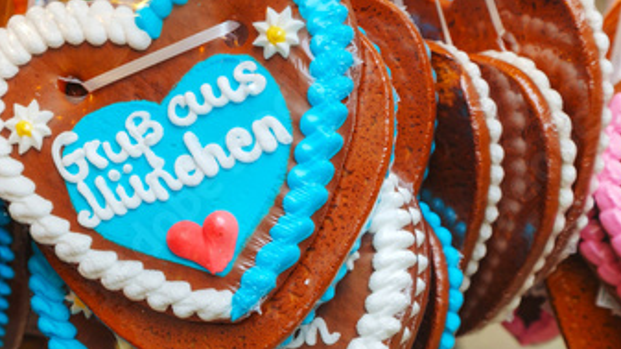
In the real world, how wide is the blue icing heart located at (183, 157)? It's about 3.7 inches across.
Tell me how wide the red icing heart located at (205, 240) is. It's about 1.1 inches across.
Please determine how far apart the red icing heart located at (205, 240) and the brown gingerbread cookie located at (177, 229) are. approx 0.5 inches
